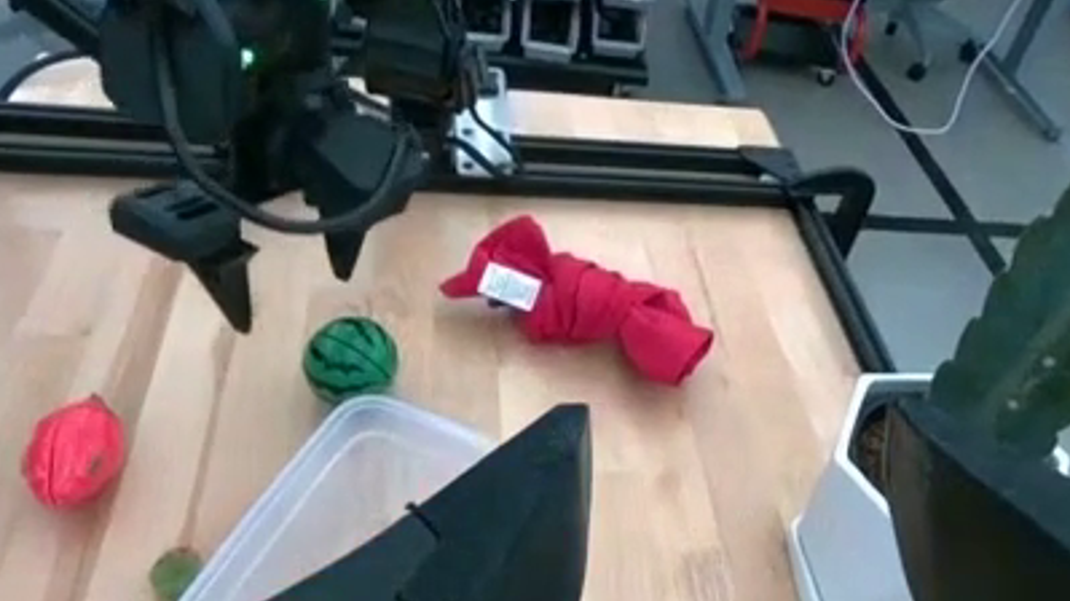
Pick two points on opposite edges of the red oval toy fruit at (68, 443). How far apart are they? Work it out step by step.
Actual span ≈ 5.1 cm
Edges: (52, 415), (96, 492)
Span in the image = √((96 − 52)² + (492 − 415)²) = 89 px
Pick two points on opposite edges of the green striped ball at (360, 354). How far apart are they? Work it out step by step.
Actual span ≈ 6.0 cm
Edges: (303, 368), (395, 347)
Span in the image = √((395 − 303)² + (368 − 347)²) = 94 px
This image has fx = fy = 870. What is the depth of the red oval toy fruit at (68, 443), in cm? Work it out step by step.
Depth = focal length × actual span / span in the image = 870 × 5.1 / 89 = 49.9 cm
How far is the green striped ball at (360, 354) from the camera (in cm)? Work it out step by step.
Depth = focal length × actual span / span in the image = 870 × 6.0 / 94 = 55.5 cm
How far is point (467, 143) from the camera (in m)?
0.80
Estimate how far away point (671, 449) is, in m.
0.63
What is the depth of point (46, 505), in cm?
48.6
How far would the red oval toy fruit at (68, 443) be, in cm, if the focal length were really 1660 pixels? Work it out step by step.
Depth = focal length × actual span / span in the image = 1660 × 5.1 / 89 = 95.1 cm
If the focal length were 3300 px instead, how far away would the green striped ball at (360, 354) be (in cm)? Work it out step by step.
Depth = focal length × actual span / span in the image = 3300 × 6.0 / 94 = 210.6 cm
